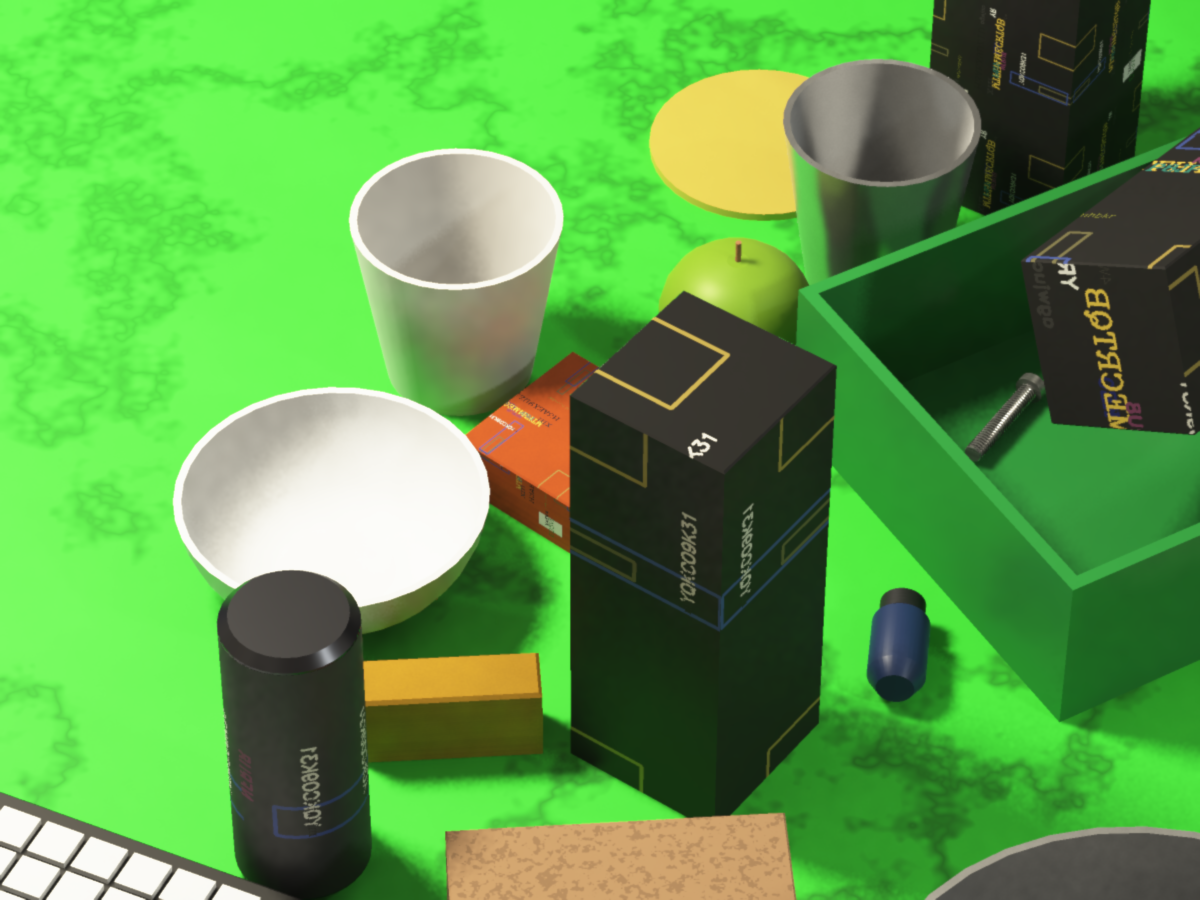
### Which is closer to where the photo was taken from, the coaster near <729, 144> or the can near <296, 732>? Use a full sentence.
Between the coaster near <729, 144> and the can near <296, 732>, the one more in the foreground is the can.

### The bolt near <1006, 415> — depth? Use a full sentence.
Measured from the camera, the bolt near <1006, 415> is 6.5 feet away.

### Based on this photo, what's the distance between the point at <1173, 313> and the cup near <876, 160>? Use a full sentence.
The straight-line distance between the point at <1173, 313> and the cup near <876, 160> is 0.8 feet.

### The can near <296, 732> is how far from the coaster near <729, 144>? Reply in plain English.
Straight-line distance, the coaster near <729, 144> to the can near <296, 732>: 1.6 feet.

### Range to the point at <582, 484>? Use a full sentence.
The point at <582, 484> lies at roughly 5.7 feet from the camera.

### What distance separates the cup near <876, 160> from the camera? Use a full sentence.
The range from the camera to the cup near <876, 160> is 6.7 feet.

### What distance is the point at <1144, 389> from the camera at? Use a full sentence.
By my estimate, the point at <1144, 389> is 6.1 feet from the camera.

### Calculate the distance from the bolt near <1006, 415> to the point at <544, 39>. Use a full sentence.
distance from the bolt near <1006, 415> to the point at <544, 39> is roughly 1.1 feet

